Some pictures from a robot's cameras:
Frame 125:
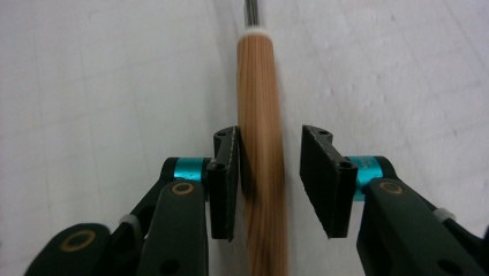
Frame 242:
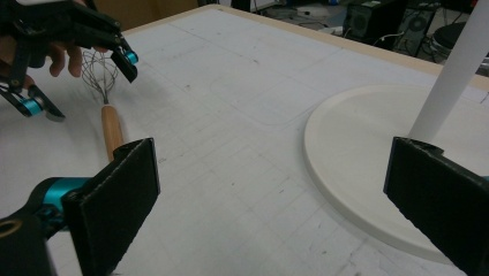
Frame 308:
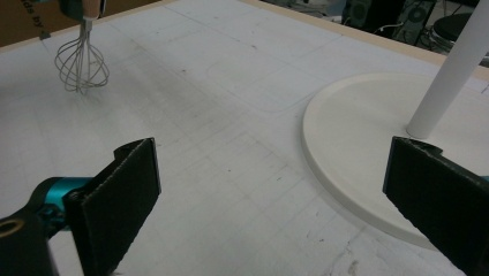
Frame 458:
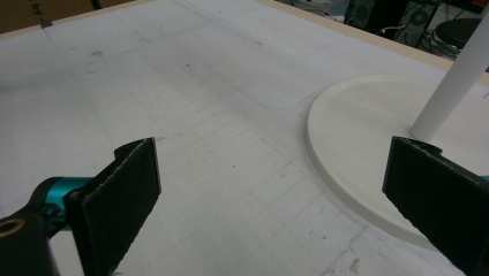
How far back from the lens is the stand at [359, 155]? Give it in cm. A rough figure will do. 21 centimetres
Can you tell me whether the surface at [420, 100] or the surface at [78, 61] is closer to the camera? The surface at [420, 100]
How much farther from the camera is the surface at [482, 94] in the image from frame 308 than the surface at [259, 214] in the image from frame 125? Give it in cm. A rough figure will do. 17 centimetres
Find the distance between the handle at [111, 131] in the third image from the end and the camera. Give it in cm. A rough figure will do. 27 centimetres
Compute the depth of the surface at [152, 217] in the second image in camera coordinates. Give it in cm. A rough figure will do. 21 centimetres
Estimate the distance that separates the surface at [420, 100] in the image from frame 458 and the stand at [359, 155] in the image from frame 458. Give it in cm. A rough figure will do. 11 centimetres
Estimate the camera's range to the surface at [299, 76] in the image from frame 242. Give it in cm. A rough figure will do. 36 centimetres
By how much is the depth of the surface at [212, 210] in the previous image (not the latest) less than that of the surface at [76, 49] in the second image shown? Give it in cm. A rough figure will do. 11 centimetres
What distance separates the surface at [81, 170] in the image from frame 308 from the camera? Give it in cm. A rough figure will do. 24 centimetres
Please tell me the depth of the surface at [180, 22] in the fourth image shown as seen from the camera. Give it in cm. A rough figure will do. 46 centimetres
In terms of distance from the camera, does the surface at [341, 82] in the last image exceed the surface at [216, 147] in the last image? Yes
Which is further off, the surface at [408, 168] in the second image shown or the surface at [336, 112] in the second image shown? The surface at [336, 112] in the second image shown
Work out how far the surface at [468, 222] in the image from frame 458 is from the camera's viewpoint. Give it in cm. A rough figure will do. 6 centimetres
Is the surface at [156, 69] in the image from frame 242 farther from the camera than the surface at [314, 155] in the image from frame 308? Yes
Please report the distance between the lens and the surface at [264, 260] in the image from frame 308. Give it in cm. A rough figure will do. 17 centimetres
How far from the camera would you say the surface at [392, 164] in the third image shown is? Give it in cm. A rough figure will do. 9 centimetres
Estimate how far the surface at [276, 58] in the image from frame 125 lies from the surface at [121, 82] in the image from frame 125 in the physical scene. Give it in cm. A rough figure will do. 8 centimetres
